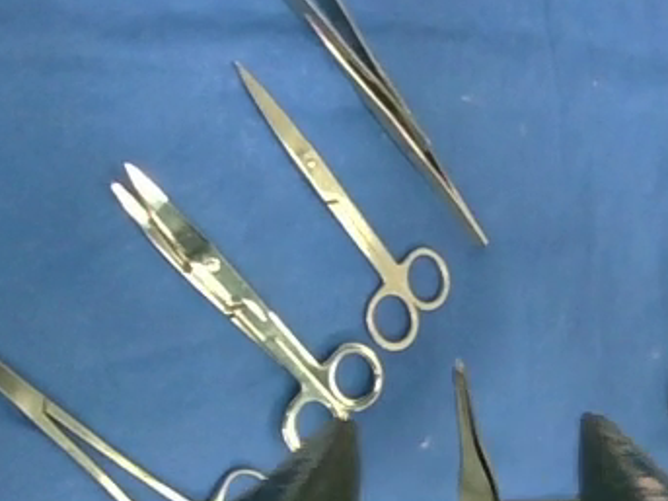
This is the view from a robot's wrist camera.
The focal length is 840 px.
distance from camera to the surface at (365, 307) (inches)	14.3
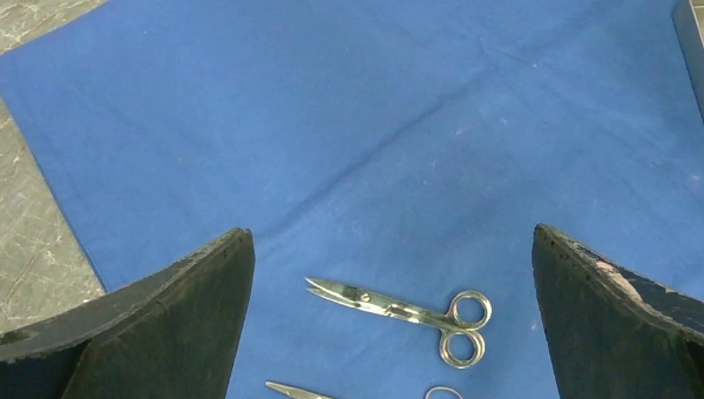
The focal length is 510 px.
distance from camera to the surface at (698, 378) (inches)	2.5
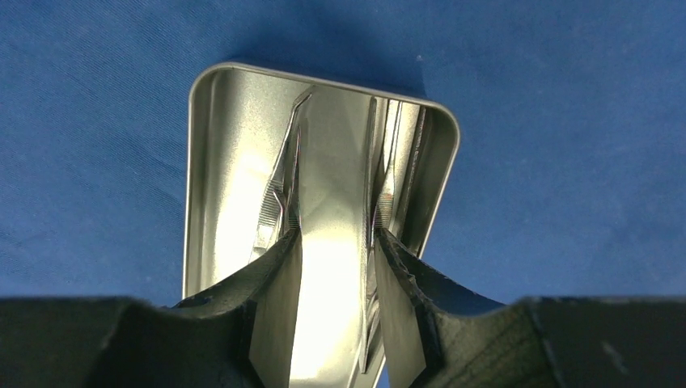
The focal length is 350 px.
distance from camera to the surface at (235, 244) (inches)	6.1
